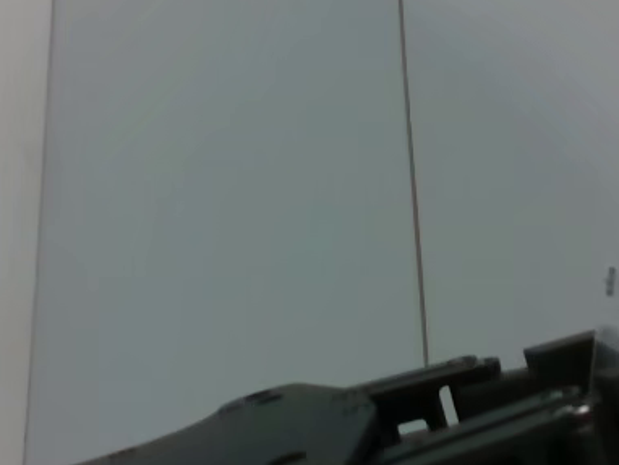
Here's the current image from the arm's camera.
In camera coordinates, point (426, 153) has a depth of 25 inches.
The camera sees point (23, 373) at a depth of 32 inches.
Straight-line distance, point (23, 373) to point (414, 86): 16 inches.
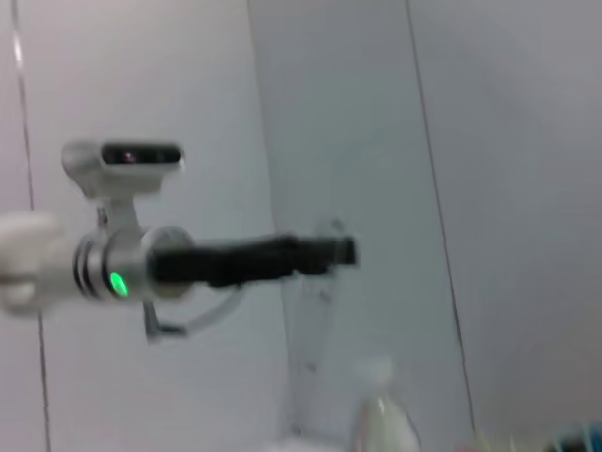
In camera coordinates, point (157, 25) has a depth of 38 inches.
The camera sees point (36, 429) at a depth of 31 inches.
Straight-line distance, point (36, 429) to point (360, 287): 19 inches.
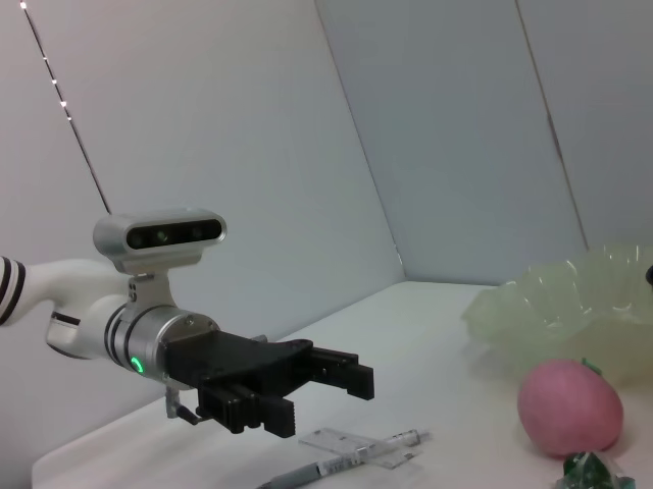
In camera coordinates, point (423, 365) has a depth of 26 inches.
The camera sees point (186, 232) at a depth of 18 inches.
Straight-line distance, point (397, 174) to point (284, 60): 10 inches.
